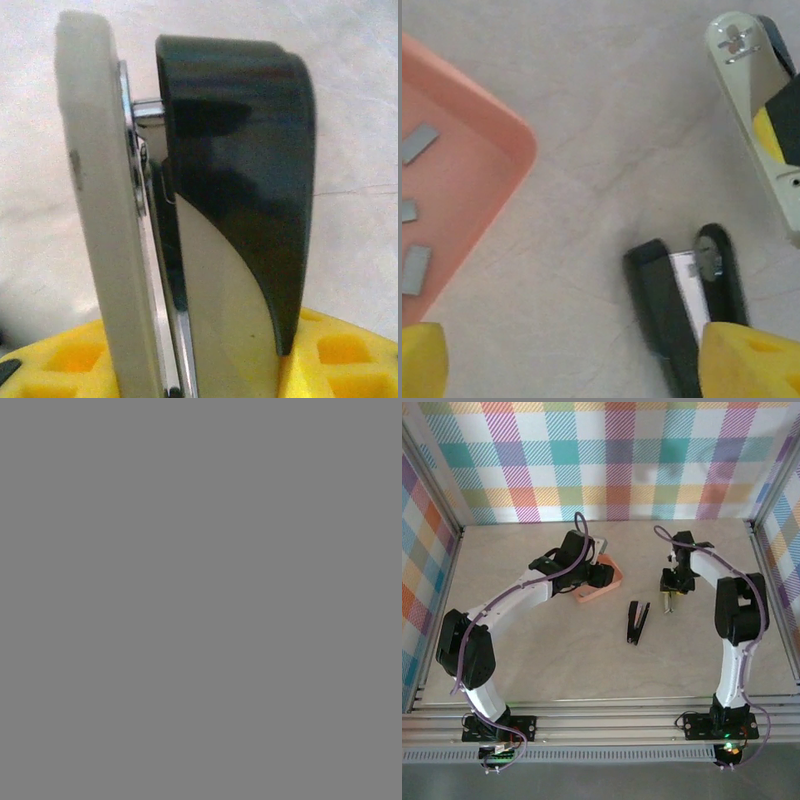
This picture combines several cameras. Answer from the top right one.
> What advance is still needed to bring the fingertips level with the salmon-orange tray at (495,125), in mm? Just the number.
192
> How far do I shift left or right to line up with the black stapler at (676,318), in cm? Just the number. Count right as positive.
6.1
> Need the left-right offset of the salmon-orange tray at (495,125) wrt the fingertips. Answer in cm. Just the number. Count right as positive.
-4.5
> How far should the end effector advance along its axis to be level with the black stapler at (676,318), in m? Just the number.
0.132
